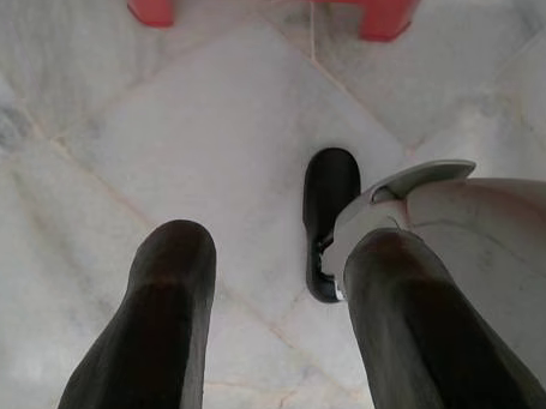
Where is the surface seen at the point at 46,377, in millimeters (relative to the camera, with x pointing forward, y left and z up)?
(674, 330, -251)

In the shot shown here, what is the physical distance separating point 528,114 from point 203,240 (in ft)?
2.08

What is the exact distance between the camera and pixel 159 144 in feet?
2.10

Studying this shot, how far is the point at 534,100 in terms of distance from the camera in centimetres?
63.8

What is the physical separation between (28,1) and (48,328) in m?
0.44

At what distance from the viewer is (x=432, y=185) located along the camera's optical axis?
0.892 ft

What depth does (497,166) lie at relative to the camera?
645 millimetres

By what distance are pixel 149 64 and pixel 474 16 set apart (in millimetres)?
414

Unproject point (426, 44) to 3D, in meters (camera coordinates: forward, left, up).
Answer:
(0.629, -0.193, 0.200)

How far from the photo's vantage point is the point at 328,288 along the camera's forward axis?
616 millimetres

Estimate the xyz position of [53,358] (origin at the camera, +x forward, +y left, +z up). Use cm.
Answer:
(67.1, 31.7, -22.2)

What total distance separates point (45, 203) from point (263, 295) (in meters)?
0.33

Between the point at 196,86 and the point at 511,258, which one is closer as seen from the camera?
the point at 511,258

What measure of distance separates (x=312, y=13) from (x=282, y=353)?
0.45 meters

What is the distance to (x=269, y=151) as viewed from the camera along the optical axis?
64.0 cm

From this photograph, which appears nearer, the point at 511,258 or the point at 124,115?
the point at 511,258

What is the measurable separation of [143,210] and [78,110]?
15.6 centimetres

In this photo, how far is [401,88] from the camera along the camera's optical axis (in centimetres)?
63.3

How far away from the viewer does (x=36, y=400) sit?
2.226 feet

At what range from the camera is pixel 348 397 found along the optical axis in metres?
0.67
